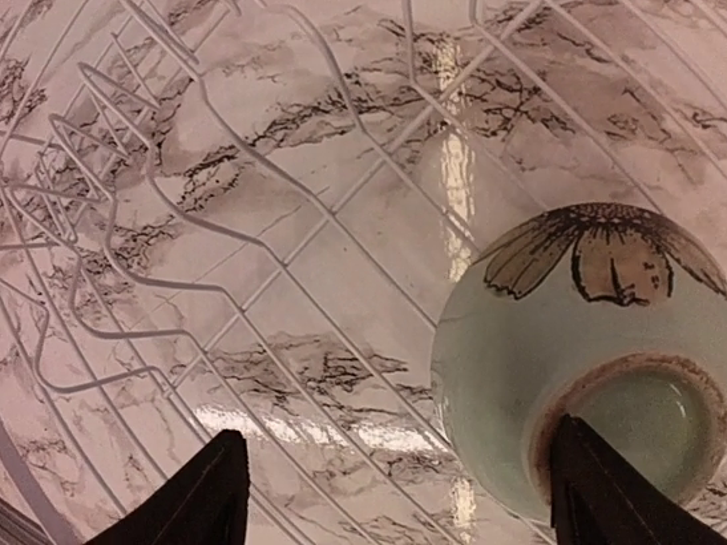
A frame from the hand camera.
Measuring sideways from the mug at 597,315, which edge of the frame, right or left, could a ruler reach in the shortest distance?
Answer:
Right
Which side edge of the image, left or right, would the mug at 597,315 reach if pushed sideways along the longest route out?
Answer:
Left
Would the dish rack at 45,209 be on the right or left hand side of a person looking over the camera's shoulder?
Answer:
Left
